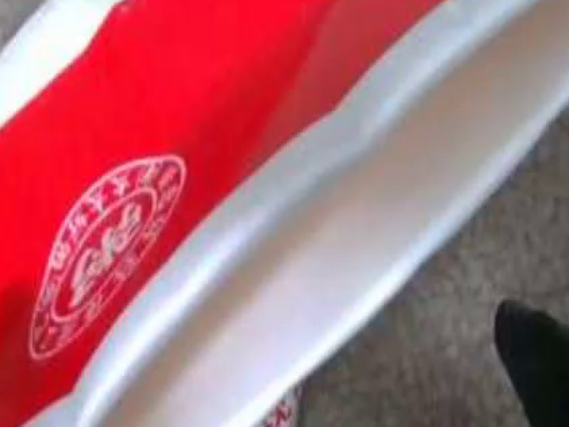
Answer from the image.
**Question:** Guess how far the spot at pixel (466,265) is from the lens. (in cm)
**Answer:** The spot at pixel (466,265) sits about 16 cm away.

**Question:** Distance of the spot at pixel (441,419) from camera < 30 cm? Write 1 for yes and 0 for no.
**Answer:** 1

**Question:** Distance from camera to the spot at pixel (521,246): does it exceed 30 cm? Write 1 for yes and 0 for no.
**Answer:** 0

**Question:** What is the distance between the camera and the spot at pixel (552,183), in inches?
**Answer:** About 6 in from the camera.

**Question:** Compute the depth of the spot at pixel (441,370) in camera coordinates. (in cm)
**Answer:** Maybe 15 cm.

